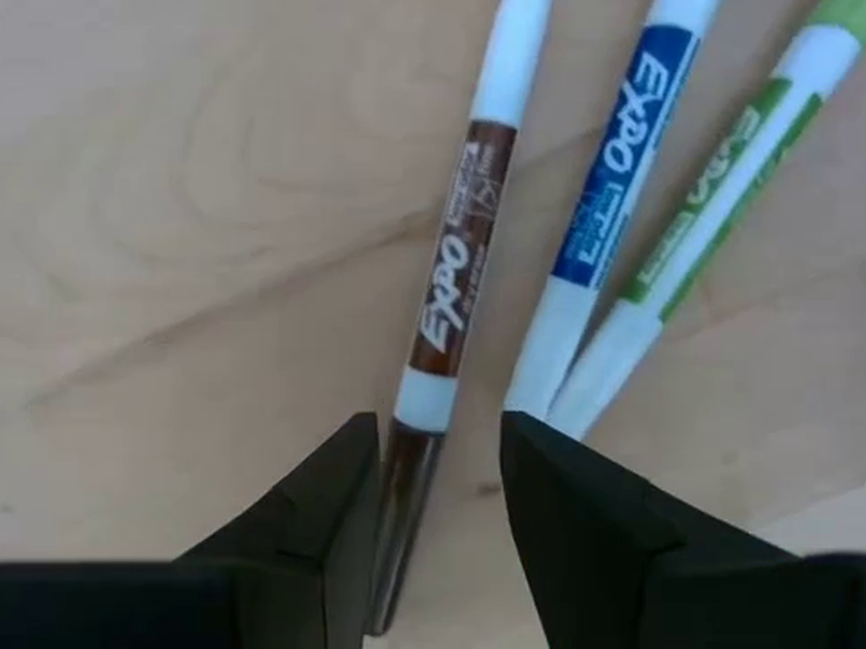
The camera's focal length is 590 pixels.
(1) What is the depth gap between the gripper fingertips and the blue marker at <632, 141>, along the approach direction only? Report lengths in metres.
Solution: 0.010 m
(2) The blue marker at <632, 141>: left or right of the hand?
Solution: right
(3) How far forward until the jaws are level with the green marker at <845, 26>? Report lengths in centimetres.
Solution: 1.4 cm
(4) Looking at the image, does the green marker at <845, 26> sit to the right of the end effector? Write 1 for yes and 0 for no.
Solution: 1
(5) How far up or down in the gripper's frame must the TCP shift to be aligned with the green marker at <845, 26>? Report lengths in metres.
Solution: up 0.070 m
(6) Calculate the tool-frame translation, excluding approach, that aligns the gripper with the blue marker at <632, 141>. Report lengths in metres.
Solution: right 0.034 m, up 0.052 m
